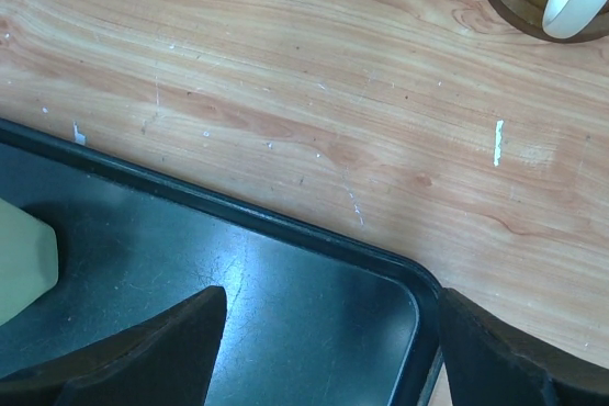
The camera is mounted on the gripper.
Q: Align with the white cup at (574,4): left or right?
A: Right.
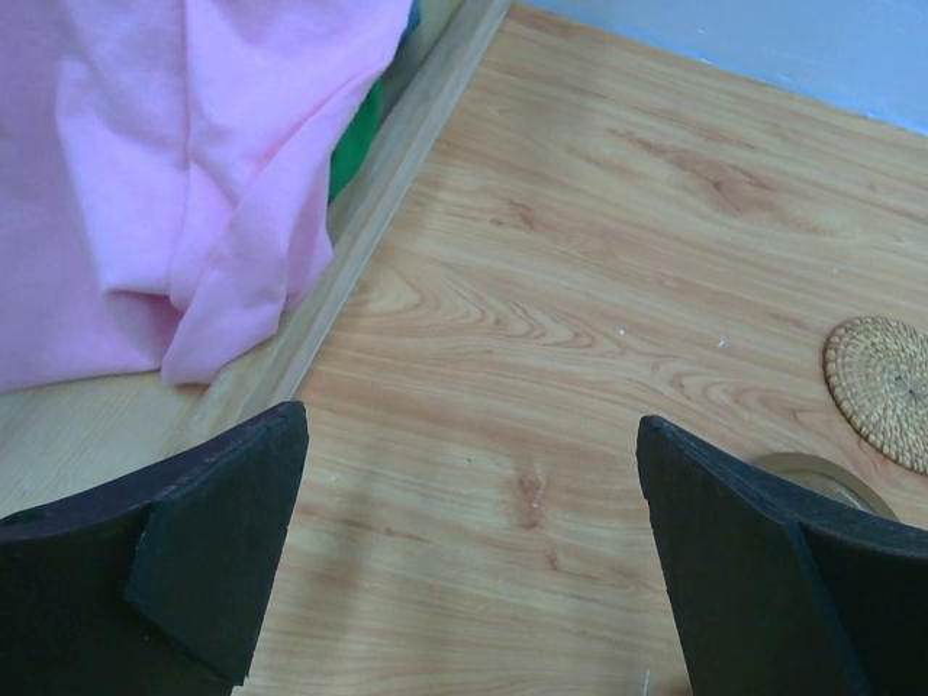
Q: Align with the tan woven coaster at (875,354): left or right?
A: Right.
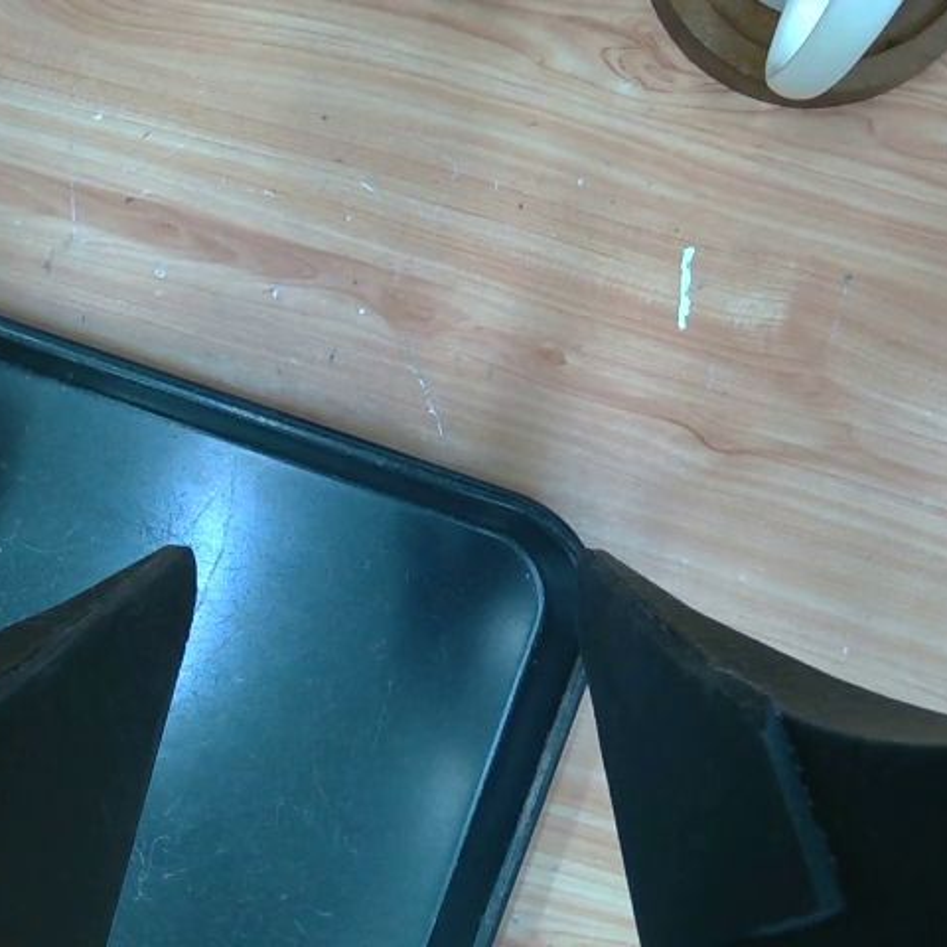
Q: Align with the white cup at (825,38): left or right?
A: Right.
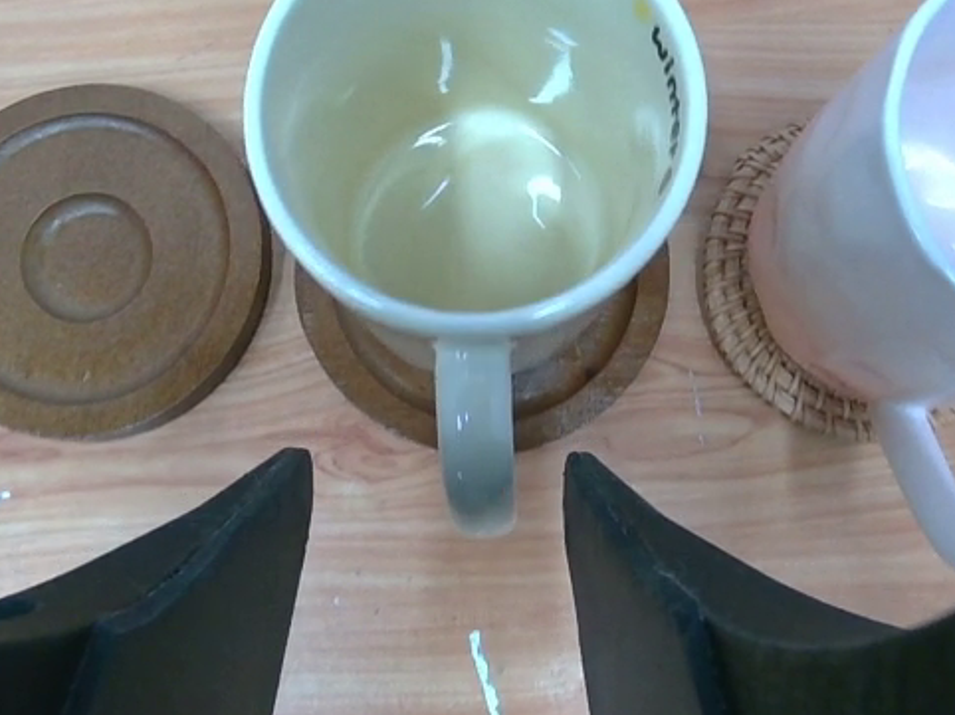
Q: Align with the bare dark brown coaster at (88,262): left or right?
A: Left.
